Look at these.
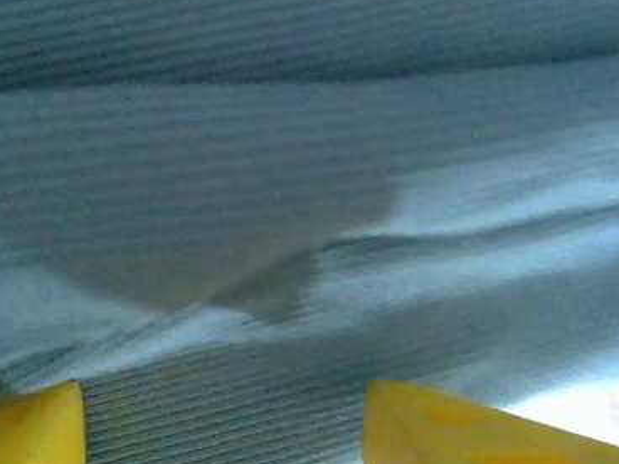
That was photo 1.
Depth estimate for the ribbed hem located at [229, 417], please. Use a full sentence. The distance between the lens and the ribbed hem located at [229, 417] is 0.093 metres.
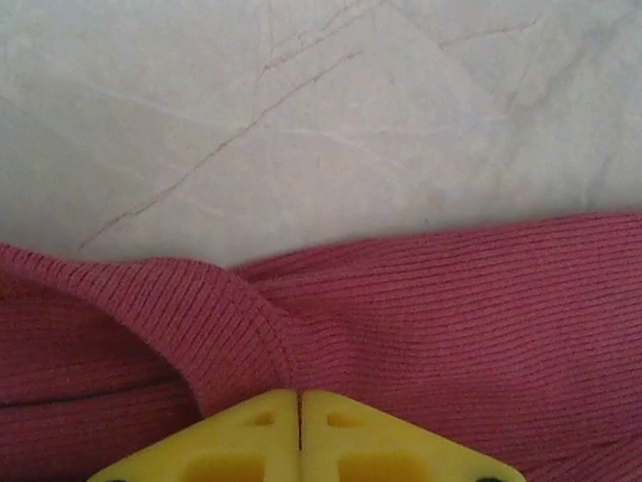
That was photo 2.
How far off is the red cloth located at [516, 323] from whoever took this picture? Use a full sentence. By my estimate, the red cloth located at [516, 323] is 0.124 metres from the camera.
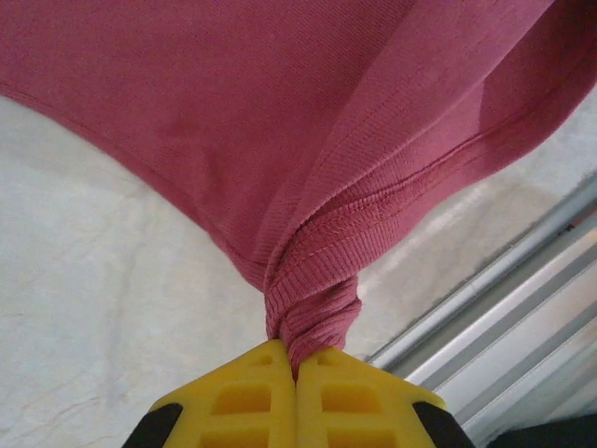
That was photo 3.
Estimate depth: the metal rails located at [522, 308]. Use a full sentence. From where the picture was taken, the metal rails located at [522, 308] are about 0.211 metres away.
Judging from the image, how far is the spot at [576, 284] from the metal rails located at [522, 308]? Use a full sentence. The 3D distance between the spot at [576, 284] and the metal rails located at [522, 308] comes to 0.037 metres.
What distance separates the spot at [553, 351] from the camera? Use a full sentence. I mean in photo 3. The spot at [553, 351] lies at roughly 0.217 metres from the camera.
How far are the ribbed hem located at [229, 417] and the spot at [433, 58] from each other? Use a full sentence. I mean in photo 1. The distance of the ribbed hem located at [229, 417] from the spot at [433, 58] is about 0.056 metres.
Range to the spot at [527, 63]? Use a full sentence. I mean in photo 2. The spot at [527, 63] appears at a camera distance of 0.127 metres.
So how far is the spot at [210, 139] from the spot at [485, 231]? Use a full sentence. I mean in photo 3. The distance separating the spot at [210, 139] and the spot at [485, 231] is roughly 0.160 metres.
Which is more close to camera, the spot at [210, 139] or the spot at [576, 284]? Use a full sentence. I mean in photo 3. Of the spot at [576, 284] and the spot at [210, 139], the one nearer the lens is the spot at [210, 139].
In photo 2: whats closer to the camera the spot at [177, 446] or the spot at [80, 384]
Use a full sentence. Of the spot at [80, 384] and the spot at [177, 446], the one nearer the lens is the spot at [177, 446].
